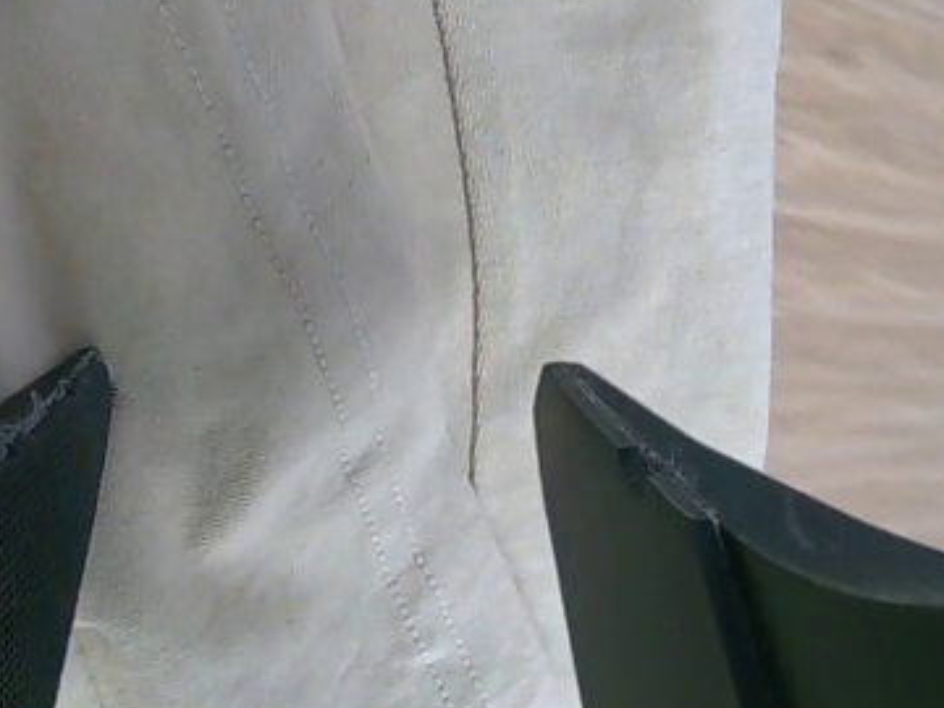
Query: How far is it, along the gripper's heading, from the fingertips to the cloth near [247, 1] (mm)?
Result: 35 mm or so.
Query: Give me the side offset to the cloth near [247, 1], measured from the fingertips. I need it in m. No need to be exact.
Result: 0.01 m to the left or so.
